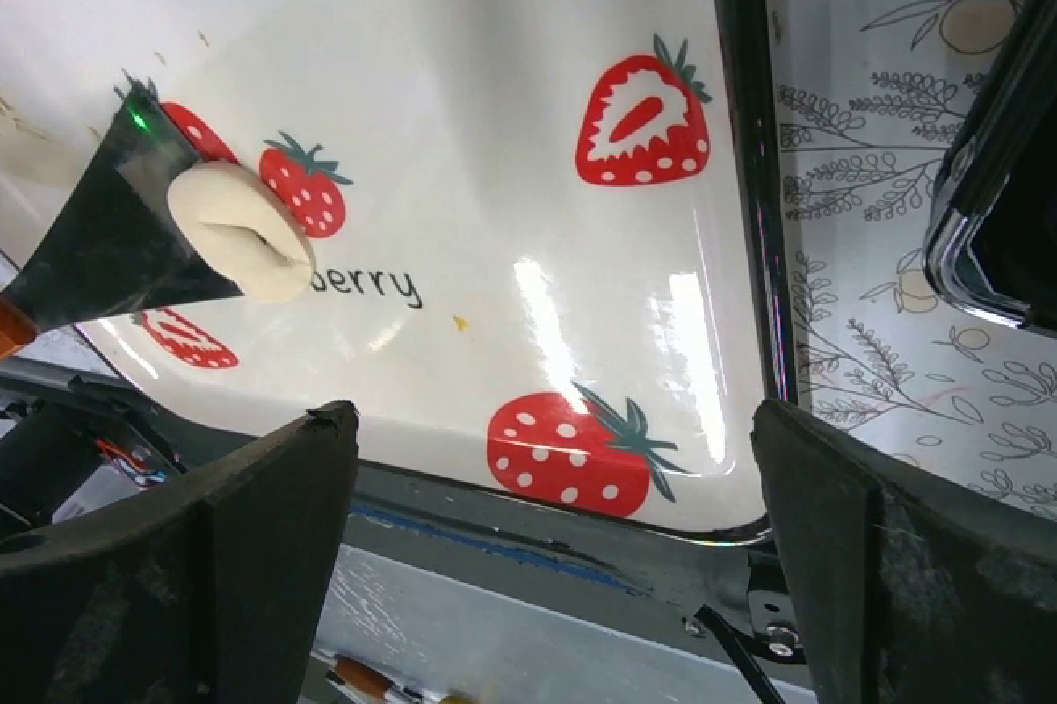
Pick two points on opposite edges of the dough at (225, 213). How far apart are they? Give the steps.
Physical span ≈ 5.7 cm
Opposite edges: (187, 169), (297, 294)
Span in pixels = √((297 - 187)² + (294 - 169)²) = 167 px
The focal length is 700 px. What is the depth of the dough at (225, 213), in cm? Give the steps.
Distance from the camera = focal length × physical span / span in pixels = 700 × 5.7 / 167 = 23.9 cm
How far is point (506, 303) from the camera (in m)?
0.223
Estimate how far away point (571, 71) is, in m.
0.156
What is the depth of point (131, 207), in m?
0.259
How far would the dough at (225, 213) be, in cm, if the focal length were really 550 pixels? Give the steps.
Distance from the camera = focal length × physical span / span in pixels = 550 × 5.7 / 167 = 18.8 cm
